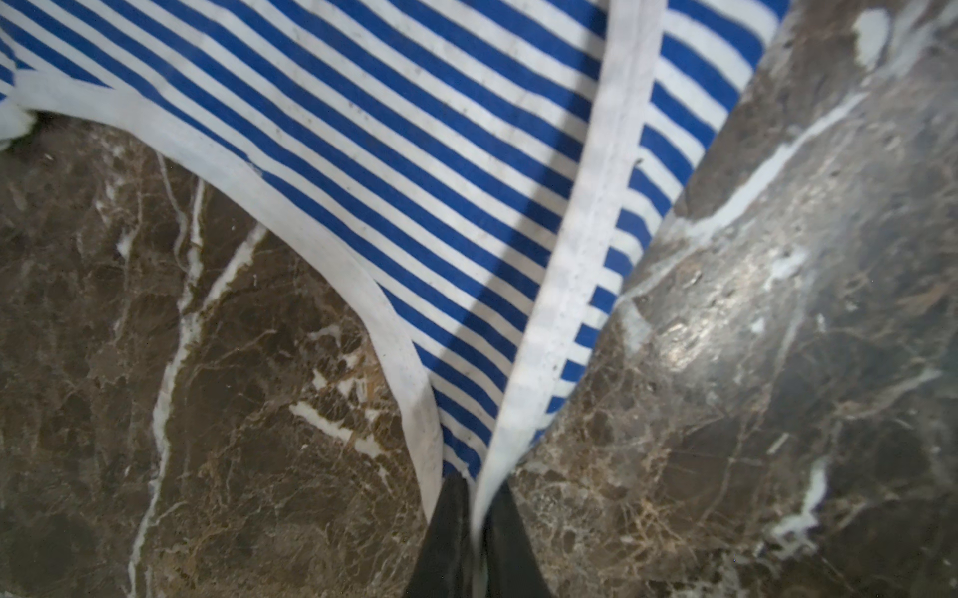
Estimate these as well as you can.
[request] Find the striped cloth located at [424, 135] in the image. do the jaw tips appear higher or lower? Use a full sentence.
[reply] In the image, the jaw tips appear lower than the striped cloth located at [424, 135].
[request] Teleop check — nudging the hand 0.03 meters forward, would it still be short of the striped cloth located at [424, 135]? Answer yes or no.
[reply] Yes.
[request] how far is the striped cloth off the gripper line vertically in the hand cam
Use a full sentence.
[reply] In the gripper frame, the vertical correction needed to align with the striped cloth is 0.083 meters up.
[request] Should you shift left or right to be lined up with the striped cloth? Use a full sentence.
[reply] To line up with the striped cloth, the gripper must shift left.
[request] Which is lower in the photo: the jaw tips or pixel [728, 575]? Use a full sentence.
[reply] Pixel [728, 575] is lower in the photo.
